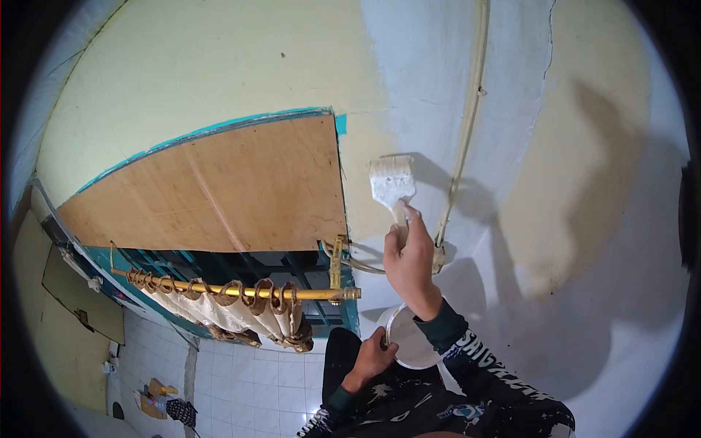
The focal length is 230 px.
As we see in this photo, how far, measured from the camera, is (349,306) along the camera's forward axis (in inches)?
38.99

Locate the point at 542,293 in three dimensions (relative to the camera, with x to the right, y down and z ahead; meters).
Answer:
(0.409, 0.165, 0.341)

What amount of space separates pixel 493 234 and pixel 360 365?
1.626 feet

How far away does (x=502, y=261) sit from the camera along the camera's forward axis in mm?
512

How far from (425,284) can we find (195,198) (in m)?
0.553

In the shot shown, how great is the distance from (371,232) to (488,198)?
1.045ft

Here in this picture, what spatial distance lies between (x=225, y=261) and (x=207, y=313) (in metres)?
0.334

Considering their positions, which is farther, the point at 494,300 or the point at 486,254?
the point at 486,254

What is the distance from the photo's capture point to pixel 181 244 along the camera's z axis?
593mm

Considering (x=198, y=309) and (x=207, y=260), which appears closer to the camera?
(x=198, y=309)

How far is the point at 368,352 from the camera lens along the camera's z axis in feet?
1.366

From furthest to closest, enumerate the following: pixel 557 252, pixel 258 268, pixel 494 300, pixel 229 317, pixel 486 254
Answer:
pixel 258 268, pixel 229 317, pixel 486 254, pixel 494 300, pixel 557 252

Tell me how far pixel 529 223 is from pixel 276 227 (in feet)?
2.042

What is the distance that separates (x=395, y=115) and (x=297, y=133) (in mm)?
172

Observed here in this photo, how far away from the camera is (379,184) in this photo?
36.8 cm

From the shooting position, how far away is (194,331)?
6.489 ft

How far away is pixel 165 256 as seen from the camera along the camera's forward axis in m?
0.834

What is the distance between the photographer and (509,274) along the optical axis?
0.477 metres

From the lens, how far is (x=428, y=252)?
31.3 cm

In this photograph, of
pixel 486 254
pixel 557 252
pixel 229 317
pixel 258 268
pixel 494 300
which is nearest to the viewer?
pixel 557 252

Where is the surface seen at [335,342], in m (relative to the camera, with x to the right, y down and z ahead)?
(-0.073, 0.460, 0.740)

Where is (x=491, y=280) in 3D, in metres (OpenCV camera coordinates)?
(0.408, 0.188, 0.564)
